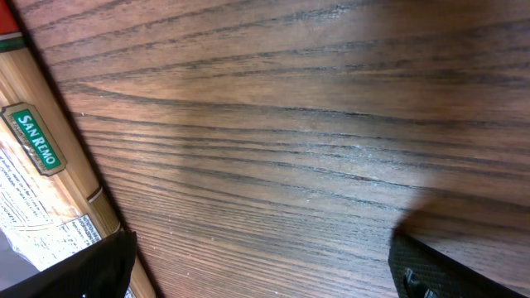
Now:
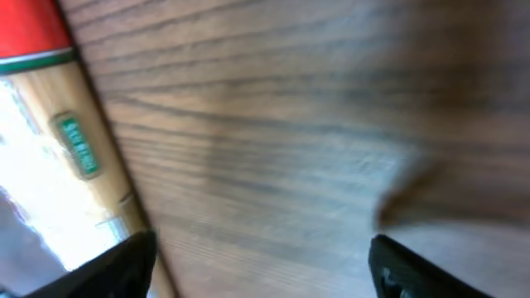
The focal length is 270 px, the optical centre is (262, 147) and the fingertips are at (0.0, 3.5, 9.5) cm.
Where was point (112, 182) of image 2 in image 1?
[77, 178]
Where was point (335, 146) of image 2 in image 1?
[313, 131]
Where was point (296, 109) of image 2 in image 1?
[264, 91]
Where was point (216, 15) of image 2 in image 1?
out of view
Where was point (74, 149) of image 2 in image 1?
[33, 143]
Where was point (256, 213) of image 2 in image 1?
[234, 205]
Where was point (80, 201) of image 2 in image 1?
[42, 199]
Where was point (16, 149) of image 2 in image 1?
out of view
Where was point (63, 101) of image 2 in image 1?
[14, 91]
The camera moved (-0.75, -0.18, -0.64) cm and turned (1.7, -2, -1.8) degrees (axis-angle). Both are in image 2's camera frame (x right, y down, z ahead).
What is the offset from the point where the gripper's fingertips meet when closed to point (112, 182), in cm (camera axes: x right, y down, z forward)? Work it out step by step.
Same point in image 1: (77, 178)
Lens distortion: small
Corrected for the turn = (77, 178) rotated by (-1.7, 2, 1.8) degrees = (89, 180)
Disparity in x = 89 − 112 = -23 px
Pixels from centre = 89 − 262 = -173 px
Depth = (focal length × move right − pixels from centre × move ahead) ÷ disparity = (270 × (-0.75) − (-173) × (-0.64)) ÷ (-23) = (-202.5 − 110.72) ÷ (-23) = -313.22 ÷ (-23) = 13.6 cm
Right of the camera = (x − centre x) × depth ÷ focal length = (112 − 262) × 13.6 ÷ 270 = -7.6 cm
Down from the camera = (y − centre y) × depth ÷ focal length = (182 − 147) × 13.6 ÷ 270 = 1.8 cm
From the fingertips = (right, down, depth) − fingertips = (-7.6, 1.8, 13.6) − (0.0, 3.5, 9.5) = (-7.6, -1.7, 4.1) cm
Is that point where the fingertips would close? no
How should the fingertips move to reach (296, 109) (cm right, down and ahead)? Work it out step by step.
Same point in image 1: (264, 91)
Lens distortion: small
Corrected for the turn = (264, 91) rotated by (-1.7, 2, 1.8) degrees = (275, 99)
Disparity in x = 275 − 296 = -21 px
Pixels from centre = 275 − 262 = 13 px
Depth = (focal length × move right − pixels from centre × move ahead) ÷ disparity = (270 × (-0.75) − 13 × (-0.64)) ÷ (-21) = (-202.5 − (-8.32)) ÷ (-21) = -194.18 ÷ (-21) = 9.2 cm
Right of the camera = (x − centre x) × depth ÷ focal length = (296 − 262) × 9.2 ÷ 270 = 1.2 cm
Down from the camera = (y − centre y) × depth ÷ focal length = (109 − 147) × 9.2 ÷ 270 = -1.3 cm
From the fingertips = (right, down, depth) − fingertips = (1.2, -1.3, 9.2) − (0.0, 3.5, 9.5) = (1.2, -4.8, -0.3) cm
Is that point where the fingertips would close? no
